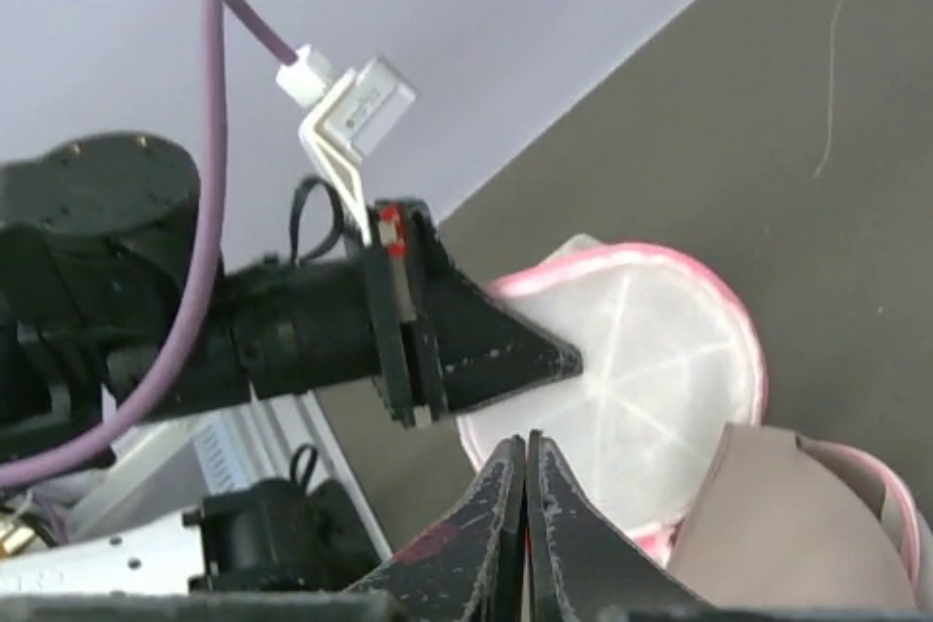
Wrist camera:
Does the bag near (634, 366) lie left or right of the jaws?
Right.
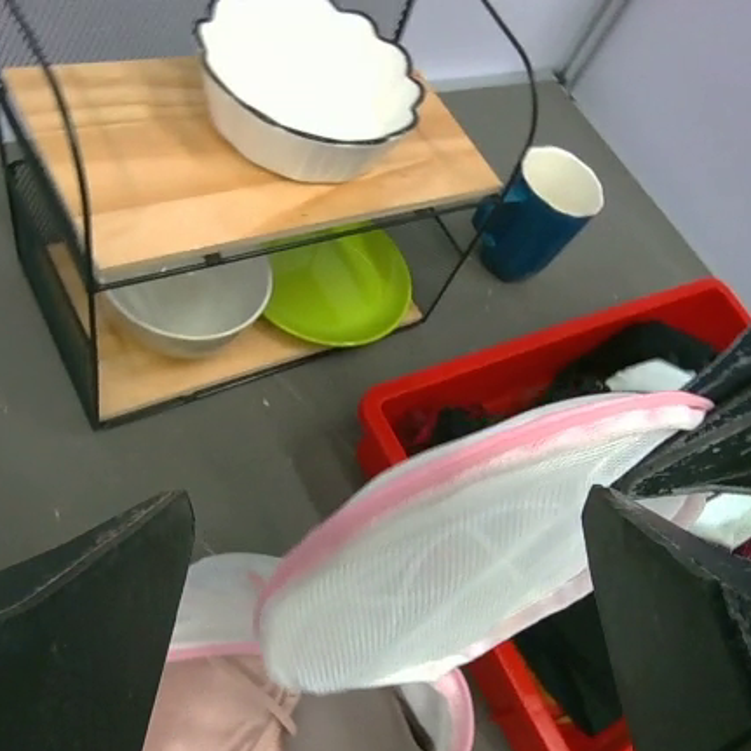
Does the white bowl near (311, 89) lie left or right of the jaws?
Left.
